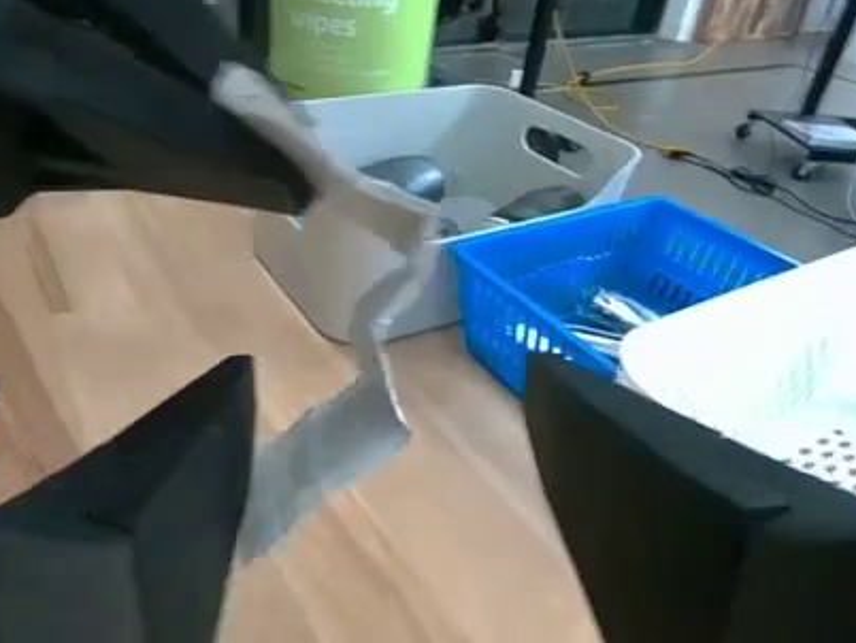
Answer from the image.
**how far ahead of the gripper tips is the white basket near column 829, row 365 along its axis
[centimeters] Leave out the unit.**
17.4

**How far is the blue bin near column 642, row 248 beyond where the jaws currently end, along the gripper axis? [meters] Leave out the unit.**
0.269

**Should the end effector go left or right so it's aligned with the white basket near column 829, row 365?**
right

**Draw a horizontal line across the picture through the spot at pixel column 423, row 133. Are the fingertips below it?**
yes

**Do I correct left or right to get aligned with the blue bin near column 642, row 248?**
right

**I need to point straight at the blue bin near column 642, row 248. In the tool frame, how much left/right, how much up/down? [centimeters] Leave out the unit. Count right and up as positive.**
[16.2, -7.4]

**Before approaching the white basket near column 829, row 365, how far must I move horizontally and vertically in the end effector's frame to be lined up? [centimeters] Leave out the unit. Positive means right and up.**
[21.0, -9.6]

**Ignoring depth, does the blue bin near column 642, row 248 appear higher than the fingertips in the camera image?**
yes

